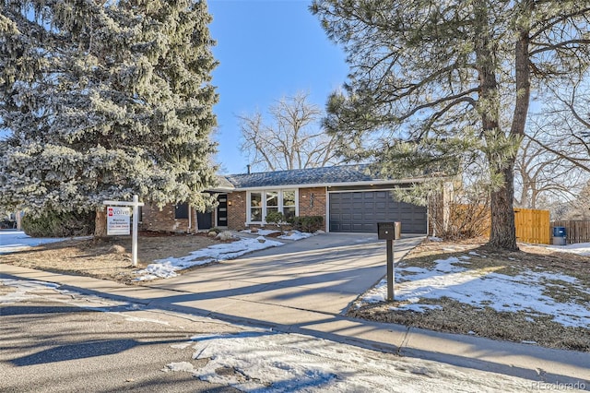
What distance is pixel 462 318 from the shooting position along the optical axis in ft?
14.4

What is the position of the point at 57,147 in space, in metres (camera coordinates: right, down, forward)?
(-6.27, -1.30, 8.73)

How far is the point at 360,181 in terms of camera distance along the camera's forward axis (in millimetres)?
14797

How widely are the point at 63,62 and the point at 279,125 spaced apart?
24070mm

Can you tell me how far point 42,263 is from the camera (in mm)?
8719

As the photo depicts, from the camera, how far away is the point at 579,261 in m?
9.15

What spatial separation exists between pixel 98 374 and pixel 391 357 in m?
2.79

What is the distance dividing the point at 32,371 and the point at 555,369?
4.85 m

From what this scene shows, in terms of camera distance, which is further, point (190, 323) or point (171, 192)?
point (171, 192)

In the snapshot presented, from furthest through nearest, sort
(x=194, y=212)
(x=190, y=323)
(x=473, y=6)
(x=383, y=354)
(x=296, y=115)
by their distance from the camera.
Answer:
(x=296, y=115), (x=194, y=212), (x=473, y=6), (x=190, y=323), (x=383, y=354)

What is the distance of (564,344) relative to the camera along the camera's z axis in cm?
369

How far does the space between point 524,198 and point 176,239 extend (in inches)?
1003

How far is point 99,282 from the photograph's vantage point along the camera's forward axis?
22.1 feet

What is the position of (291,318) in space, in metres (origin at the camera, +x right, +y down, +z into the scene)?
(-0.04, 1.67, 4.51)

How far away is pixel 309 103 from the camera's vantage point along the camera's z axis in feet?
105

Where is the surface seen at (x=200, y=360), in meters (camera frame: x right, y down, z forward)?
(-0.92, 1.59, 3.22)

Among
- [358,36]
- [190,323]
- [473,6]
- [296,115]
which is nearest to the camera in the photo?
[190,323]

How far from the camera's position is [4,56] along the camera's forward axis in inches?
359

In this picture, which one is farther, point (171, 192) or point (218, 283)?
point (171, 192)

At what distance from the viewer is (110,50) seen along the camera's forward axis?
9.70 m

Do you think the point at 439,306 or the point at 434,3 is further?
the point at 434,3

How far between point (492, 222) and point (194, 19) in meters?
11.9

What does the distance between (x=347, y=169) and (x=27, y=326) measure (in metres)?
14.5
